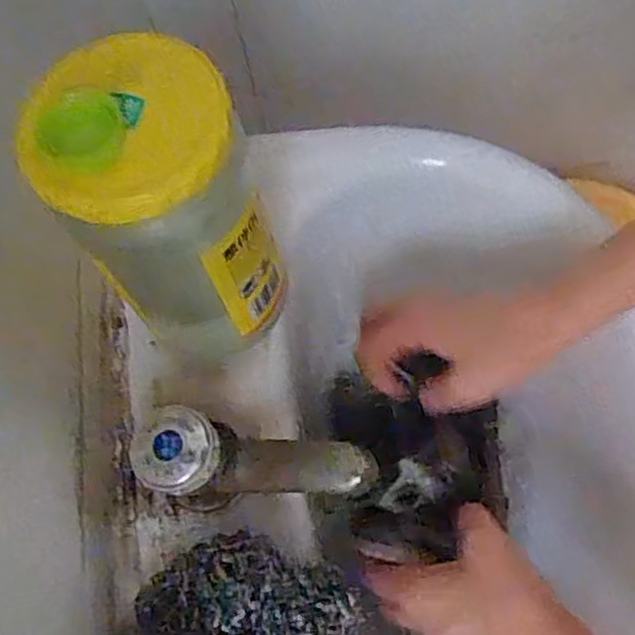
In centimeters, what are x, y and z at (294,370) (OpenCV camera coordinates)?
(-1.4, 3.1, 41.8)

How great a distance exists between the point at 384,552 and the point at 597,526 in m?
0.13

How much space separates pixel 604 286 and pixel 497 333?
0.199 feet

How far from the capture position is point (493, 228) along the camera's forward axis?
1.528 ft

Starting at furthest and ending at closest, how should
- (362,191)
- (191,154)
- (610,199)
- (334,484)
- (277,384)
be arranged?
(610,199) → (362,191) → (277,384) → (334,484) → (191,154)

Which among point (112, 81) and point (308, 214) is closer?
point (112, 81)

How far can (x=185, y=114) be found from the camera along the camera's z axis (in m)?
0.27

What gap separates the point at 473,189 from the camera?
1.514 feet

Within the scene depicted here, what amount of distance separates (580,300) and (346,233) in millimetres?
155

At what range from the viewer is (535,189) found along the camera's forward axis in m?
0.46

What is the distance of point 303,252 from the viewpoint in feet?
1.50

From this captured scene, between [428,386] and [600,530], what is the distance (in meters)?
0.13

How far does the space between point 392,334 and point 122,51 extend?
8.57 inches

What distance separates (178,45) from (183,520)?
24.1 cm

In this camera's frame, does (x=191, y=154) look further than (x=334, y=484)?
No

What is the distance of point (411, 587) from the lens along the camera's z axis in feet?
1.17

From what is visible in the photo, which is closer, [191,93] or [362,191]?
[191,93]

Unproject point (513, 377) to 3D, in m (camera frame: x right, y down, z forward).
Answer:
(0.106, 0.033, 0.386)

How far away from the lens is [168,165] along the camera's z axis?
26.3 cm

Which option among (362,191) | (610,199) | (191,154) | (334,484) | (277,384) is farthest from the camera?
(610,199)

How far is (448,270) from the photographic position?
47.4 centimetres

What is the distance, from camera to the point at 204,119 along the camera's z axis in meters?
0.27

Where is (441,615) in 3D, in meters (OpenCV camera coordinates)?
(0.060, 0.143, 0.343)
